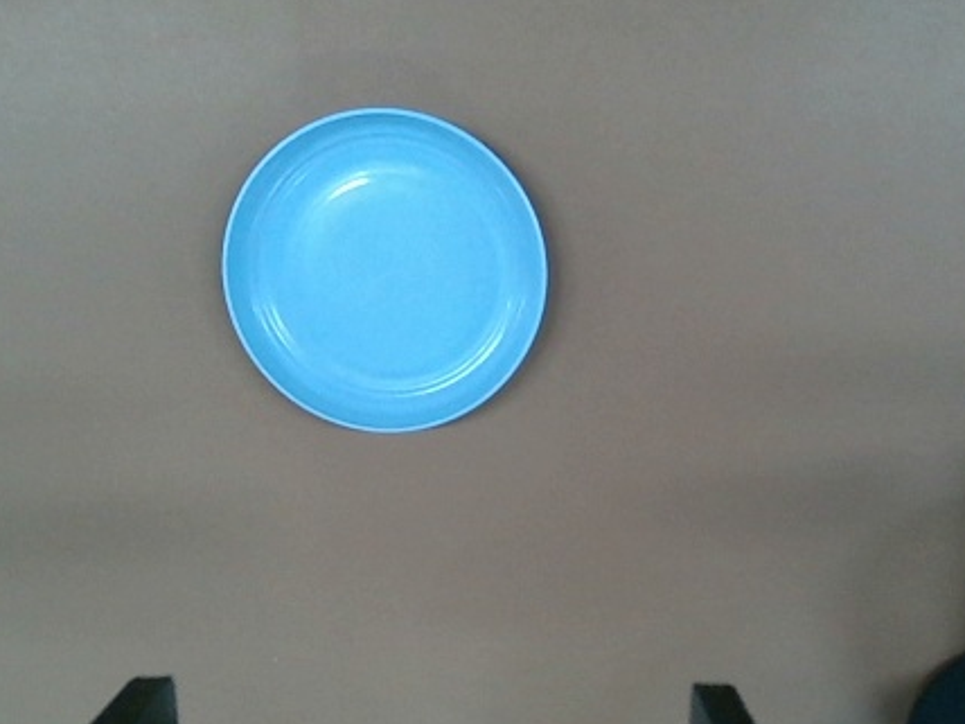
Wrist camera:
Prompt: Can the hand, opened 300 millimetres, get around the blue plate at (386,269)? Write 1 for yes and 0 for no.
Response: 1

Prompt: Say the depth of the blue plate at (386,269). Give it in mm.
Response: It's roughly 552 millimetres from the lens.

